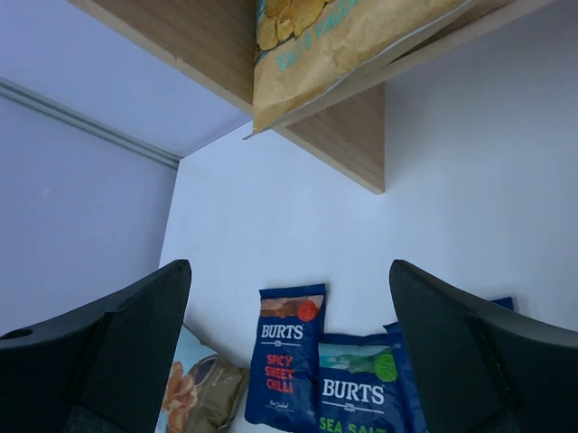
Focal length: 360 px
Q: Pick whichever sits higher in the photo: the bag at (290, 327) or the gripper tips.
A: the gripper tips
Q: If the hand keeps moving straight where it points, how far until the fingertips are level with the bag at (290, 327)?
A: 12.7 cm
